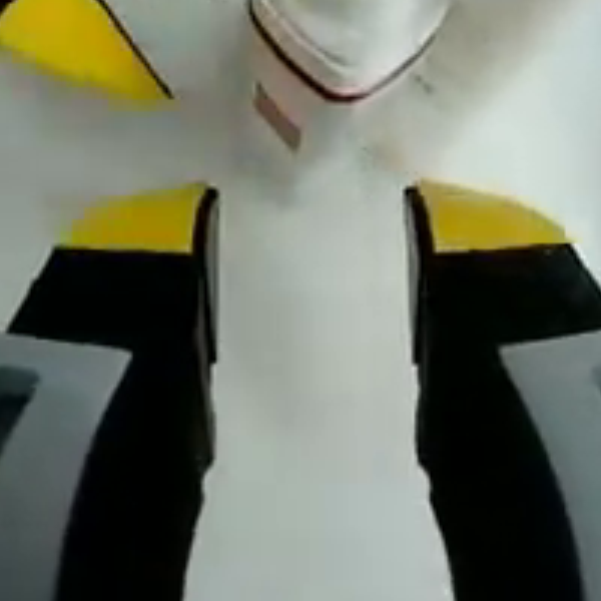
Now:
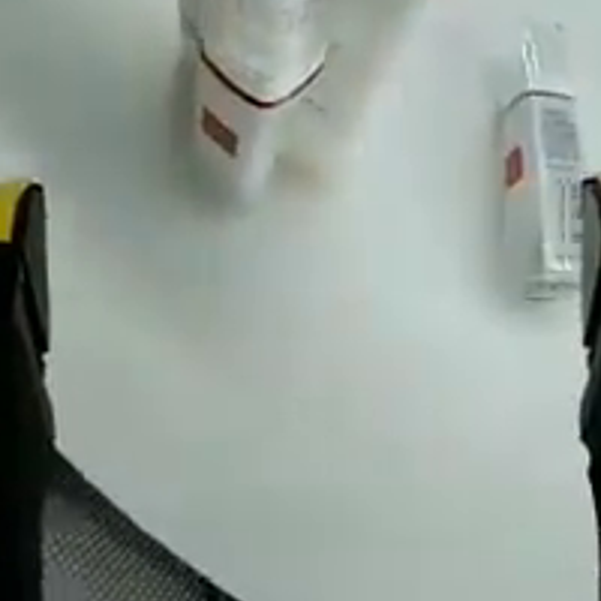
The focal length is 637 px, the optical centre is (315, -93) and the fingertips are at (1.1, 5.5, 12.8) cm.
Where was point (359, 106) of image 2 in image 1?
[493, 80]
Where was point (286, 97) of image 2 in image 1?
[380, 83]
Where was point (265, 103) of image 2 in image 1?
[347, 96]
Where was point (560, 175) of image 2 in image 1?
out of view
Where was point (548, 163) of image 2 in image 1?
out of view
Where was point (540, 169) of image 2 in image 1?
out of view
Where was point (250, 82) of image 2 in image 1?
[323, 64]
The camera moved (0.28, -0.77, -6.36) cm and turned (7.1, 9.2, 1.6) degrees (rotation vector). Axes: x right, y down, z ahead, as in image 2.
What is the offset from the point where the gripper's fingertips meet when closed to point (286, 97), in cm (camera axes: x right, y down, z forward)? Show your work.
In image 1: (380, 83)
Lens distortion: small
Without the rotation = (380, 83) rotated by (-7.1, -9.2, -1.6) degrees = (284, 170)
Shift in y = 170 - 97 = 73 px
Pixels from centre = 170 - (-93) = 263 px
Depth = (focal length * move down - pixels from centre * move ahead) / shift = (637 * (-0.77) - 263 * (-6.36)) / 73 = (-490.49 - (-1672.68)) / 73 = 1182.19 / 73 = 16.2 cm
Right of the camera ~ -0.7 cm
Down from the camera ~ 5.0 cm
From the fingertips = (right, down, depth) - fingertips = (-0.7, 5.0, 16.2) - (1.1, 5.5, 12.8) = (-1.8, -0.5, 3.4) cm
If I closed now, would that point be between the fingertips? no
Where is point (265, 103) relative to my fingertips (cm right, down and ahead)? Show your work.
In image 1: (347, 96)
Lens distortion: small
Without the rotation = (347, 96) rotated by (-7.1, -9.2, -1.6) degrees = (250, 187)
Shift in y = 187 - 103 = 84 px
Pixels from centre = 187 - (-93) = 280 px
Depth = (focal length * move down - pixels from centre * move ahead) / shift = (637 * (-0.77) - 280 * (-6.36)) / 84 = (-490.49 - (-1780.8)) / 84 = 1290.31 / 84 = 15.4 cm
Right of the camera ~ -1.2 cm
Down from the camera ~ 4.9 cm
From the fingertips = (right, down, depth) - fingertips = (-1.2, 4.9, 15.4) - (1.1, 5.5, 12.8) = (-2.3, -0.6, 2.6) cm
If I closed now, would that point be between the fingertips? no
